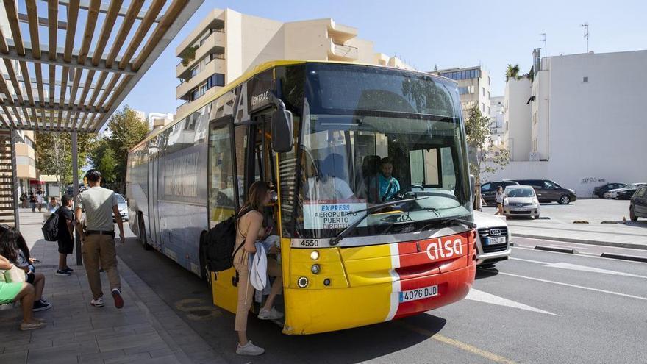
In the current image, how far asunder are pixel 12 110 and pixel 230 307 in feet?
26.4

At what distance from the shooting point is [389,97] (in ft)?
16.8

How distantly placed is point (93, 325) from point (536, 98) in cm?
5069

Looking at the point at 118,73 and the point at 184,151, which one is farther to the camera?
the point at 184,151

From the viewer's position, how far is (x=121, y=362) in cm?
465

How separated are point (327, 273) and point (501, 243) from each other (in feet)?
18.1

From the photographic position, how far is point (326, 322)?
179 inches

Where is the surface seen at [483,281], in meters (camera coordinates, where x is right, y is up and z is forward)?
(2.91, -1.81, 8.41)

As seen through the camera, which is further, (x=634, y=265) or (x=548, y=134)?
(x=548, y=134)

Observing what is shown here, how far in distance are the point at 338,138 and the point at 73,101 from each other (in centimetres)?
692

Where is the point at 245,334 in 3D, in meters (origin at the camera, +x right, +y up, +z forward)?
(-0.85, -1.66, 5.02)

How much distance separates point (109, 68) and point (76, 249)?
17.6 feet

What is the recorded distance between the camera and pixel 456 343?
525cm

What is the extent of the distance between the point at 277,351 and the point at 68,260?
828 centimetres

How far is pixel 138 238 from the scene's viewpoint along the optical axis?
52.0 ft

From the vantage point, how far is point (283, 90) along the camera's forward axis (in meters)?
4.81

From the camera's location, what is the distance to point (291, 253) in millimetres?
4570

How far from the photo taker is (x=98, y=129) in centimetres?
1180

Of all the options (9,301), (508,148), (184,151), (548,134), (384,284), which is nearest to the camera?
(384,284)

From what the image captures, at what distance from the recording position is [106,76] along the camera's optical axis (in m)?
7.50

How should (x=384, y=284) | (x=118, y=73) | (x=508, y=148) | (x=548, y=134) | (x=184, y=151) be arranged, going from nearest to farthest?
(x=384, y=284) < (x=118, y=73) < (x=184, y=151) < (x=548, y=134) < (x=508, y=148)

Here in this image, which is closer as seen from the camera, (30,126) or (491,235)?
(491,235)

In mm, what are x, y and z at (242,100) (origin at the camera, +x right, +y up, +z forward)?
(-1012, 1016, 5754)
